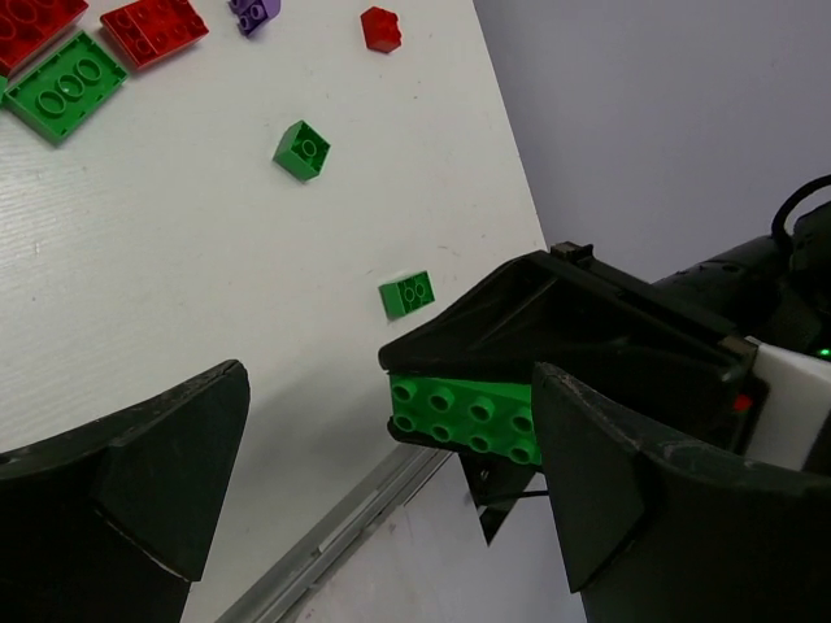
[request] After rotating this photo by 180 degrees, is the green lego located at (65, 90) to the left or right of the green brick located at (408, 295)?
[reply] right
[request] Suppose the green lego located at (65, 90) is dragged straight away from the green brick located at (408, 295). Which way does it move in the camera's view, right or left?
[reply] left
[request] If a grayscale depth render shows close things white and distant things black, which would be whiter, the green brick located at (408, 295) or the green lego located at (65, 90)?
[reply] the green lego
